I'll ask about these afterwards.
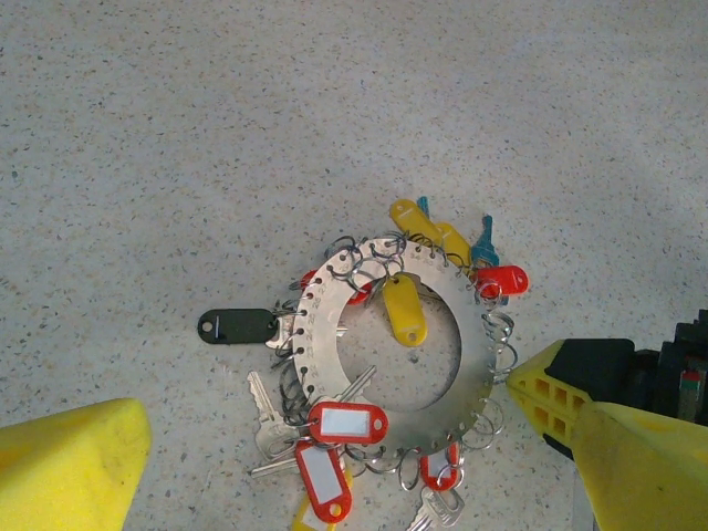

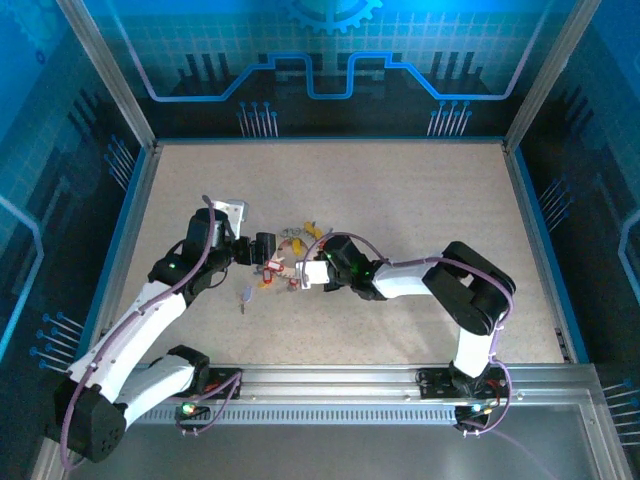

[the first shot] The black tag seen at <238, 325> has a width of 2.2 cm.
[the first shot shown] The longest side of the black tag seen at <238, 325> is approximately 5.0 cm.
